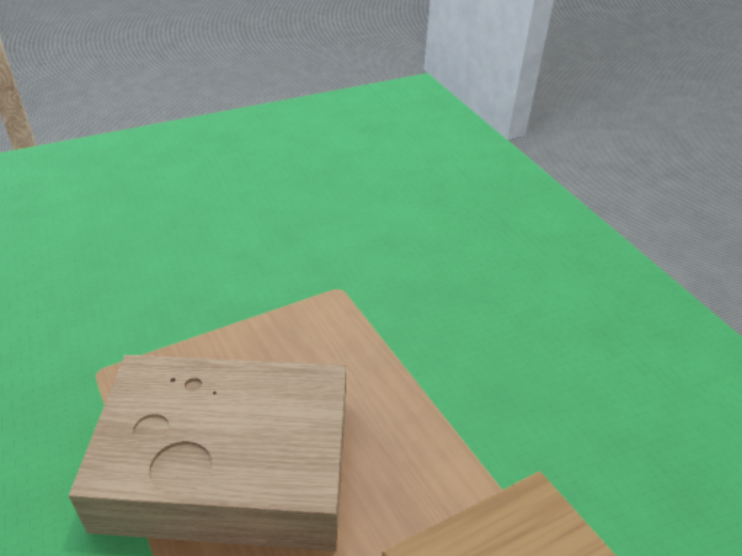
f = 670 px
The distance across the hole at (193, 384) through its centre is 1.5 centimeters.
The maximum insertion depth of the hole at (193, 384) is 0.5 centimeters.
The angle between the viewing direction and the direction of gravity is 50°.
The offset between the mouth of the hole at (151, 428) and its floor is 0.4 centimeters.
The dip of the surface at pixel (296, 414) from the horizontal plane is 0°.
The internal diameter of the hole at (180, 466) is 4.7 centimeters.
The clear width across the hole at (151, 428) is 2.8 centimeters.
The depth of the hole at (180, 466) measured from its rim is 0.4 centimeters.
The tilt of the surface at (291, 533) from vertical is 0°.
